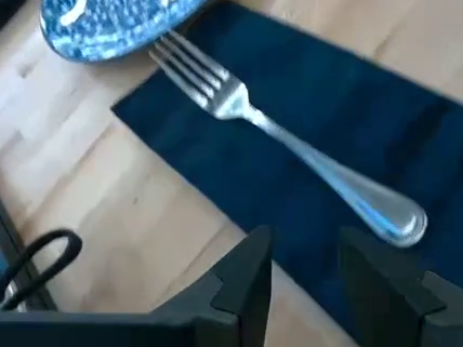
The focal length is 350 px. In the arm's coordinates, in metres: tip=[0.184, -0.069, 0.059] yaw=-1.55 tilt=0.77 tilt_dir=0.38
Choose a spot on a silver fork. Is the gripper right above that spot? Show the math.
Silver fork: at (370, 202)
Spot straight below the gripper: (338, 269)
Gap right in the image ≈ 0.020 m
Gap up in the image ≈ 0.030 m
Image right, in the arm's axes = (cos(yaw), sin(yaw)) = (cos(-1.55), sin(-1.55)) = (0.021, -1.000)
Image up, in the arm's axes = (-sin(yaw), cos(yaw)) = (1.000, 0.021)
Move = gap right × image right + gap up × image up = 0.020 × (0.021, -1.000) + 0.030 × (1.000, 0.021) = (0.030, -0.019) m
New position = tip + move = (0.184, -0.069) + (0.030, -0.019) = (0.214, -0.088) m
Length of the move = √(0.030² + (-0.019)²) = 0.036 m
Lined up (within 0.02 m)? 0.036 ≥ 0.02, so no
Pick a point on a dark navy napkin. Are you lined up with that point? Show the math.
Dark navy napkin: at (431, 156)
Spot straight below the gripper: (338, 269)
Gap right in the image ≈ 0.050 m
Gap up in the image ≈ 0.049 m
Image right, in the arm's axes = (cos(yaw), sin(yaw)) = (cos(-1.55), sin(-1.55)) = (0.021, -1.000)
Image up, in the arm's axes = (-sin(yaw), cos(yaw)) = (1.000, 0.021)
Move = gap right × image right + gap up × image up = 0.050 × (0.021, -1.000) + 0.049 × (1.000, 0.021) = (0.050, -0.049) m
New position = tip + move = (0.184, -0.069) + (0.050, -0.049) = (0.234, -0.118) m
Length of the move = √(0.050² + (-0.049)²) = 0.070 m
Lined up (within 0.02 m)? 0.070 ≥ 0.02, so no
